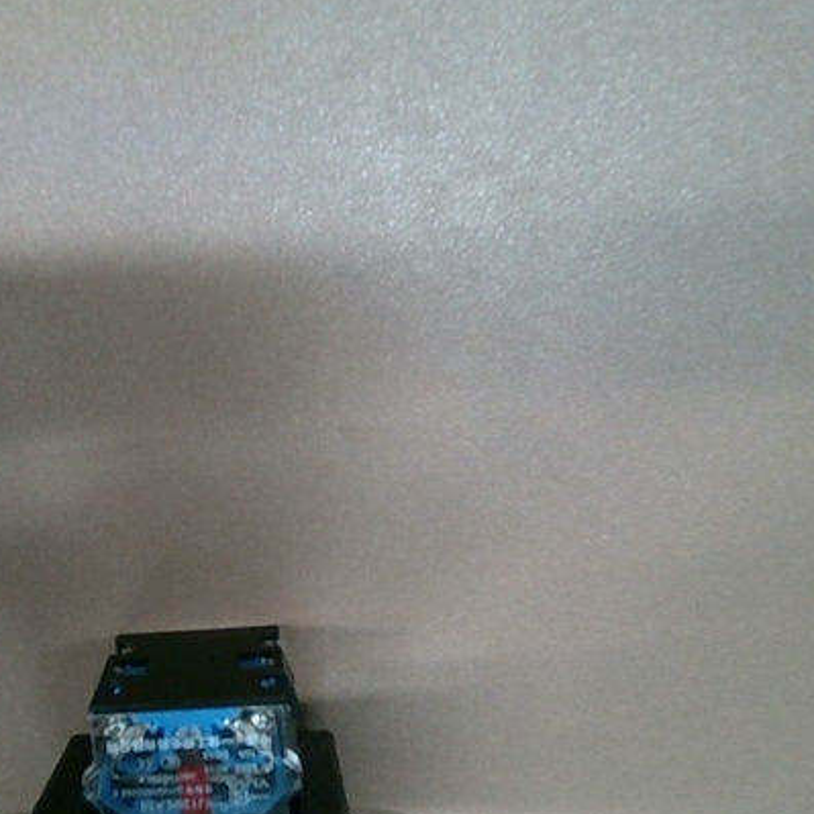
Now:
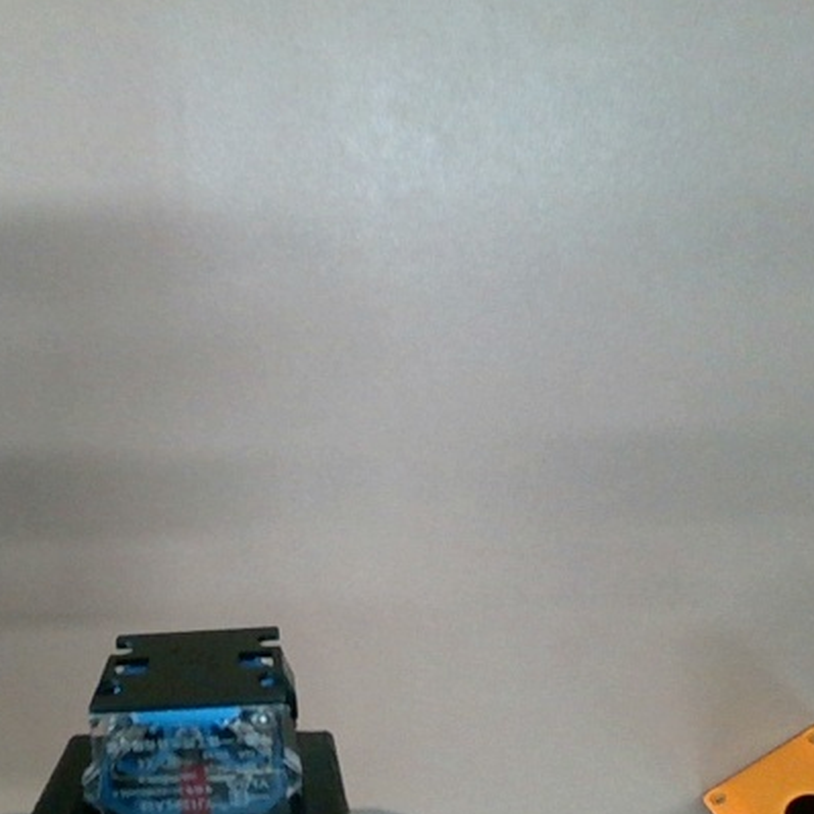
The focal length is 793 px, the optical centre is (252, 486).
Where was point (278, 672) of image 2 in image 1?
on the gripper
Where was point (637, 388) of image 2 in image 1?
out of view
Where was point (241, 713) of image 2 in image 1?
moved
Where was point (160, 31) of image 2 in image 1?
out of view
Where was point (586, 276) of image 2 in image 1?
out of view
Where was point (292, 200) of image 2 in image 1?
out of view
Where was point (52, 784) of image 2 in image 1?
on the gripper
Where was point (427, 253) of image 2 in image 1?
out of view
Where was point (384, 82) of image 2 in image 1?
out of view
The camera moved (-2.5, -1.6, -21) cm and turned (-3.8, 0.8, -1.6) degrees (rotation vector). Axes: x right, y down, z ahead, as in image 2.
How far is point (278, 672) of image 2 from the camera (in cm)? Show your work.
In image 1: it moves with the camera, so can't triangulate
Depth ≈ 13.2 cm
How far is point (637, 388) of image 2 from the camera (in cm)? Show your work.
In image 1: out of view, so can't triangulate
Depth ≈ 33.2 cm
